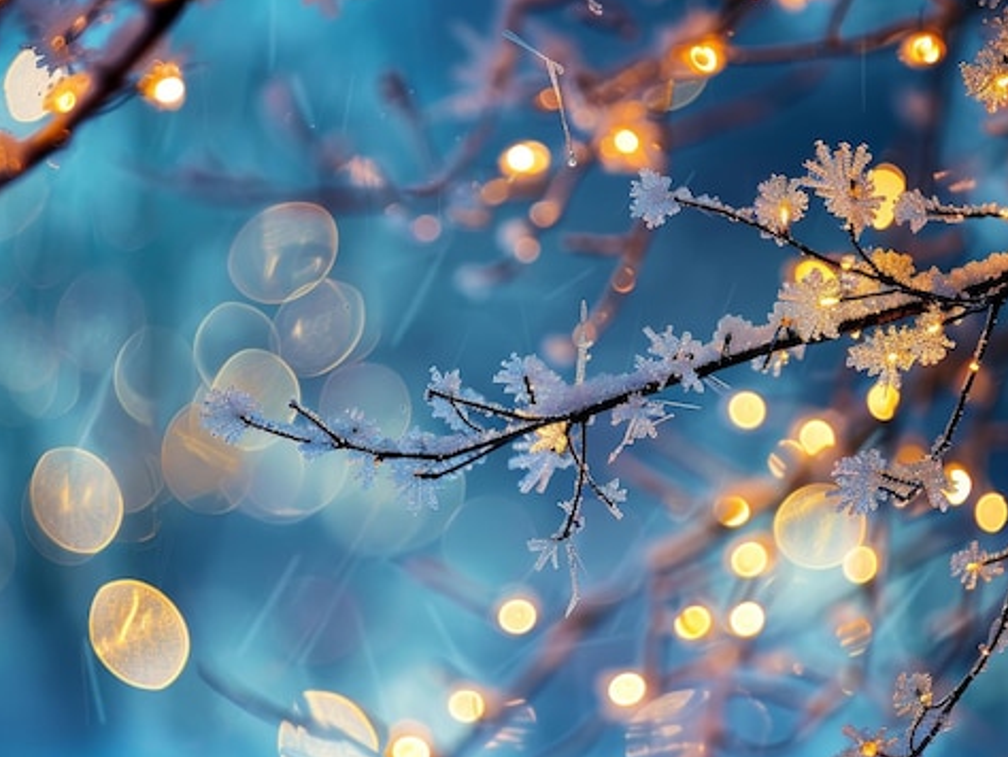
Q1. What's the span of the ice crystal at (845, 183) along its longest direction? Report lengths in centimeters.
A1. roughly 1.5 centimeters

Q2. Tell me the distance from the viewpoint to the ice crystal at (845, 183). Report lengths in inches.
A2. roughly 7.1 inches

